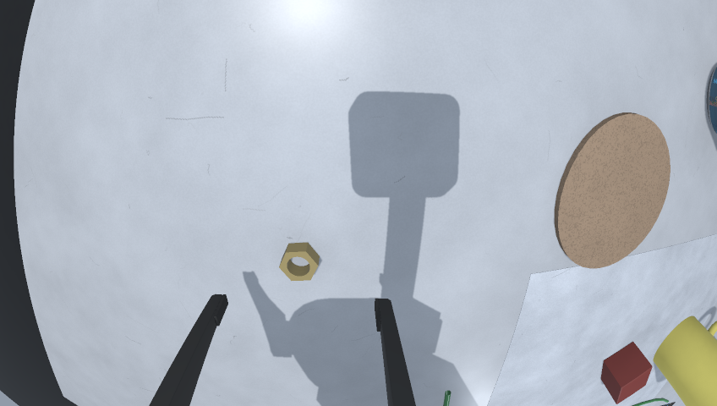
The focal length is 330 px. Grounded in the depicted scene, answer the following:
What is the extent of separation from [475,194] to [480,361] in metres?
0.123

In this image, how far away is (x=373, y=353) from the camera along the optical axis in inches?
7.30

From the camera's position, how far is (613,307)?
18.4 cm

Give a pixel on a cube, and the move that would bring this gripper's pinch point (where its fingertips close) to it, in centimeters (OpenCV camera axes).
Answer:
(626,372), offset (24.7, 10.1, 5.8)

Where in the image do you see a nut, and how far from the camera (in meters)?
(298, 270), 0.155 meters

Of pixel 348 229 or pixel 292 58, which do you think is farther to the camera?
pixel 348 229

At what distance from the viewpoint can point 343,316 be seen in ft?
0.566

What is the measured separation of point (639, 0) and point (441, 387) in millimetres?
270

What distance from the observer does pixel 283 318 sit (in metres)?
0.172

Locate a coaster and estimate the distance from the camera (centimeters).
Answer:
(612, 190), 14.3 centimeters

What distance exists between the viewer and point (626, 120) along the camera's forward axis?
0.418ft

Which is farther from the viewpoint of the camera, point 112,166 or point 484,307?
point 484,307

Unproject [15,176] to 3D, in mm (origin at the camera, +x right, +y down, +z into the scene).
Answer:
(-222, -17, 132)

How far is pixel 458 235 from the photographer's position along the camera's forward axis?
15.4cm

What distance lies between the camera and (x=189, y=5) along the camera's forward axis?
4.28 inches

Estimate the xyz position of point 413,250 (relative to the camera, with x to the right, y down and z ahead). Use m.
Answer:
(0.026, 0.023, 0.157)

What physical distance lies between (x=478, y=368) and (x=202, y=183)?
0.203 m

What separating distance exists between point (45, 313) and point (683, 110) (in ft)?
1.594

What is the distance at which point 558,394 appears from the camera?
22.5 cm

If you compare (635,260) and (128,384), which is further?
(128,384)

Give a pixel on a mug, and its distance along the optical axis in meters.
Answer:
(686, 359), 0.179 meters
